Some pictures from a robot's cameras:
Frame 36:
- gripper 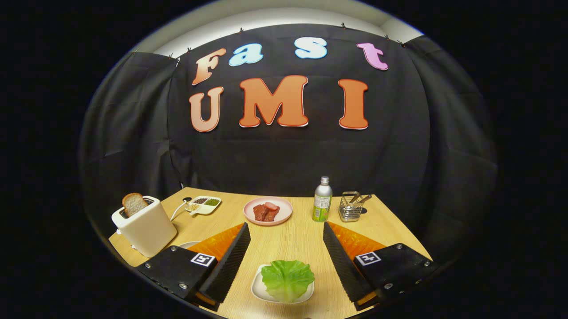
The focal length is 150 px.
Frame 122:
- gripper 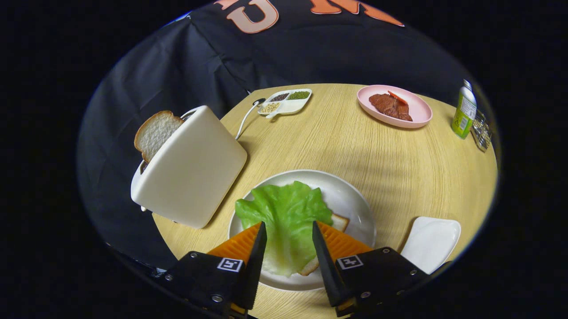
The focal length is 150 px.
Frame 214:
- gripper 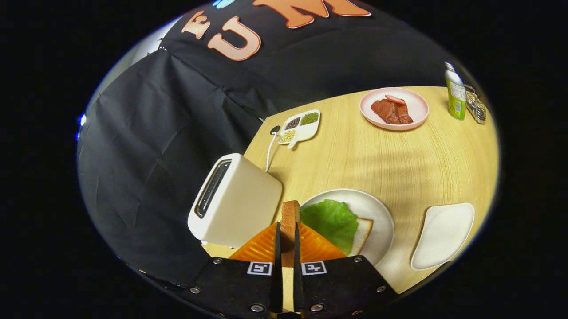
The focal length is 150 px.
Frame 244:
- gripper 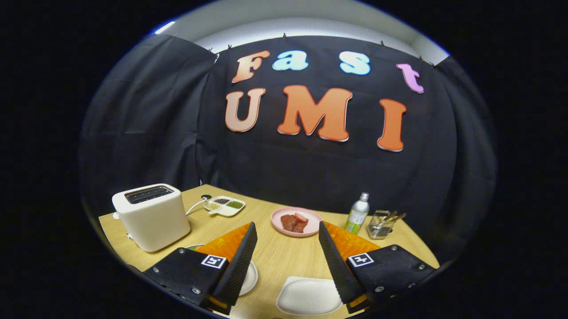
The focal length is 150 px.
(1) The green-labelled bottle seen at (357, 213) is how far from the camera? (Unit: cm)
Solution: Close to 37.3 centimeters.
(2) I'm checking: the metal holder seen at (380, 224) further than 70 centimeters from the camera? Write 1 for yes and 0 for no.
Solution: 0
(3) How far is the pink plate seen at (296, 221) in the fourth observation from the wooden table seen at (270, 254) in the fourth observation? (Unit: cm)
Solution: My estimate is 17.5 centimeters.
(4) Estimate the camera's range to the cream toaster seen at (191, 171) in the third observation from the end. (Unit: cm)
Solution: Roughly 19.1 centimeters.
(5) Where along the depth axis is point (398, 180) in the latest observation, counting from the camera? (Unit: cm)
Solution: Estimated at 57.8 centimeters.
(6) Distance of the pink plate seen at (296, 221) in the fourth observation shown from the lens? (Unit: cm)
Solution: It's roughly 46.8 centimeters from the lens.
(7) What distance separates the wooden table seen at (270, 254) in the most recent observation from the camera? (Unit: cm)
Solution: Roughly 31.9 centimeters.
